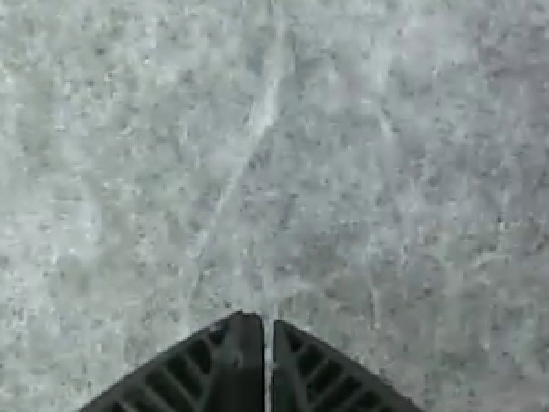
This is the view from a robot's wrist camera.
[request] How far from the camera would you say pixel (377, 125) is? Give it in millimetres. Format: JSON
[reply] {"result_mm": 140}
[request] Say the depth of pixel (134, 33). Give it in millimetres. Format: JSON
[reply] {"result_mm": 147}
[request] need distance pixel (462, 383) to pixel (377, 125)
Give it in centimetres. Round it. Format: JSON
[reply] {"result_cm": 5}
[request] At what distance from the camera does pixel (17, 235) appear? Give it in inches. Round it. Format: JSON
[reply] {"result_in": 6}
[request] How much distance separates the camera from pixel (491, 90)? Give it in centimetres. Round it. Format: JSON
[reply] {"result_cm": 14}
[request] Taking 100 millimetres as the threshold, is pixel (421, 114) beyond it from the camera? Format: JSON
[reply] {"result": true}
